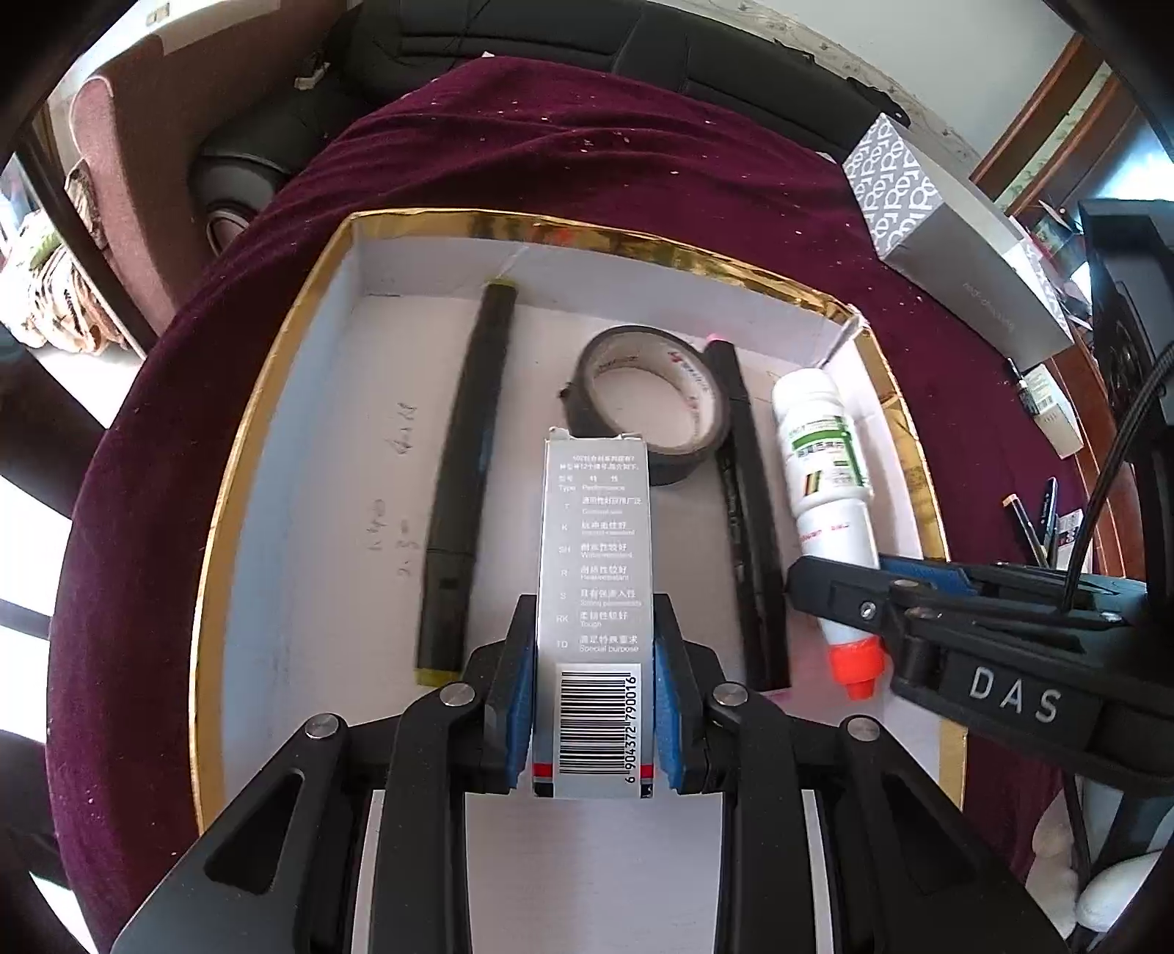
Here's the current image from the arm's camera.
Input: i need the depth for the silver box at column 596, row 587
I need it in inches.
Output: 4.0 in
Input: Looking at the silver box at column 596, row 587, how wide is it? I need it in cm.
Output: 2.6 cm
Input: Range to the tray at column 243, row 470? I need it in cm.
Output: 8.6 cm
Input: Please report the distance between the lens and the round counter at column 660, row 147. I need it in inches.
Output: 10.5 in
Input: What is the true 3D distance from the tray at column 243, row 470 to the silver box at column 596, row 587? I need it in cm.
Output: 9.2 cm
